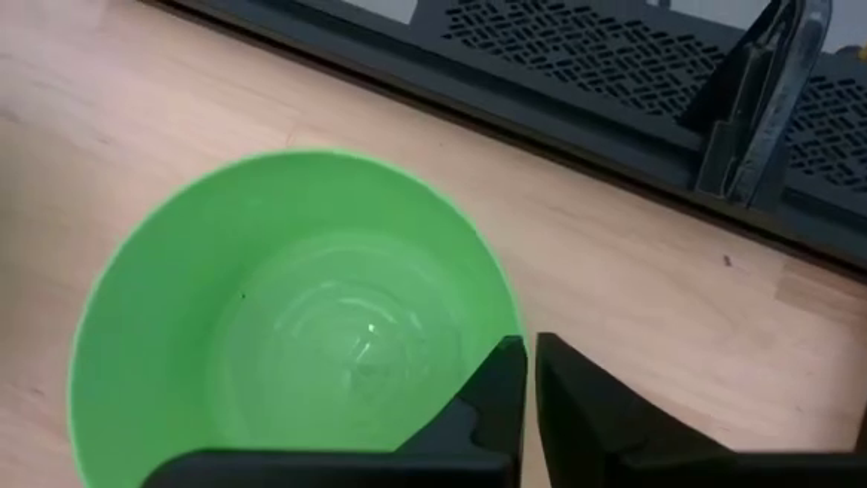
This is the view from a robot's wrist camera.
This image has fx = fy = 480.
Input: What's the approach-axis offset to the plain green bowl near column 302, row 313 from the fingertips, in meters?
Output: About 0.045 m.
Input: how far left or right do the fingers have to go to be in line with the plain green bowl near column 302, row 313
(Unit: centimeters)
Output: 6.8 cm left.
